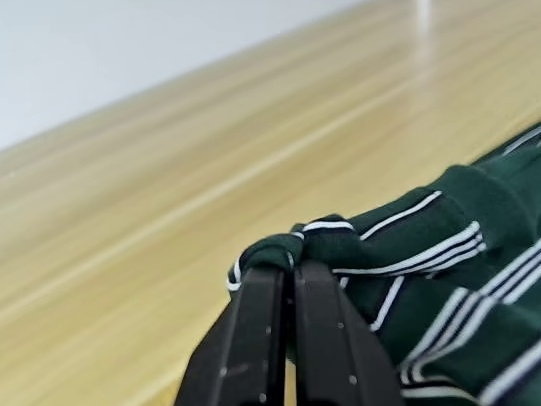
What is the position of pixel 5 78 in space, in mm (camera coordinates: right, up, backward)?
(-382, 178, -468)

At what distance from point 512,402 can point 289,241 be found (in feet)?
0.25

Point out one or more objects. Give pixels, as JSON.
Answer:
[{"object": "white wall", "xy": [110, 39]}]

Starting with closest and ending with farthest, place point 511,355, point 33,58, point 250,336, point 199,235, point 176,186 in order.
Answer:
point 250,336 → point 511,355 → point 199,235 → point 176,186 → point 33,58

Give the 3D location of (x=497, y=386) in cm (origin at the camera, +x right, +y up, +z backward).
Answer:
(6.3, -5.1, -7.7)

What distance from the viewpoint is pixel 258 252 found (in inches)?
3.56

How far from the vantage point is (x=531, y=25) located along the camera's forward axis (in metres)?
0.35

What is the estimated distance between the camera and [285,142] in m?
0.28

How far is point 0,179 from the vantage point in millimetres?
407

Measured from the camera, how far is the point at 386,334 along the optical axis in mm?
99

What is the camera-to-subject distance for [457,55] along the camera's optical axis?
334 mm

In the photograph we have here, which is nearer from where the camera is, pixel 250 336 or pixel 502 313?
pixel 250 336

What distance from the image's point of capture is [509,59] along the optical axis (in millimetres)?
294

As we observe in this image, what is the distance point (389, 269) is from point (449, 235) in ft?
0.10

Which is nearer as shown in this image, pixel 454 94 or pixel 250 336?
pixel 250 336

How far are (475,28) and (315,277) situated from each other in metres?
0.47

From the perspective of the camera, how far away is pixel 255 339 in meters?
0.06

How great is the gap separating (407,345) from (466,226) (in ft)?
0.19
